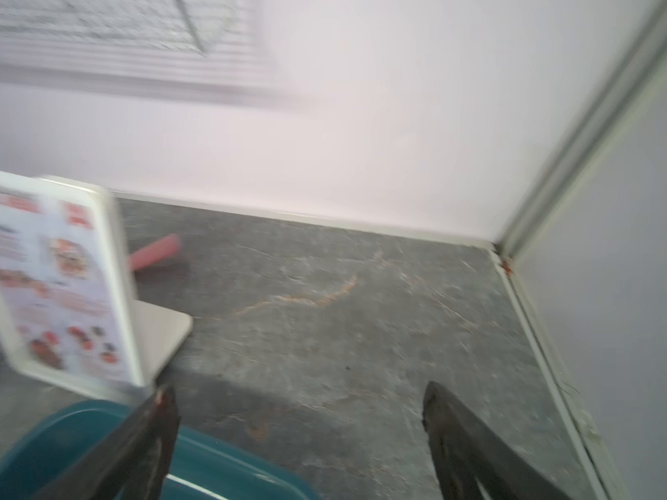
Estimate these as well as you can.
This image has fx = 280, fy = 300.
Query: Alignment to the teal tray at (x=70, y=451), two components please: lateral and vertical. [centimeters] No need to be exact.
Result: 18 cm left, 15 cm down
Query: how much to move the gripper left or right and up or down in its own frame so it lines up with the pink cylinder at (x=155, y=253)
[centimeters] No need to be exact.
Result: 21 cm left, 10 cm down
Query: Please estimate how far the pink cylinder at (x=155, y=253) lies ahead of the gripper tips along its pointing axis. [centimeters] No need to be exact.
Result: Around 29 cm
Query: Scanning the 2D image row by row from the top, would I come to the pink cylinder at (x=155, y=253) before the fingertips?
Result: Yes
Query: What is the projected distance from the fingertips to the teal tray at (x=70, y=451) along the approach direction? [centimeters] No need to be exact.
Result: Around 7 cm
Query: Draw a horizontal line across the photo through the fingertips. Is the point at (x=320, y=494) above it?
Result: No
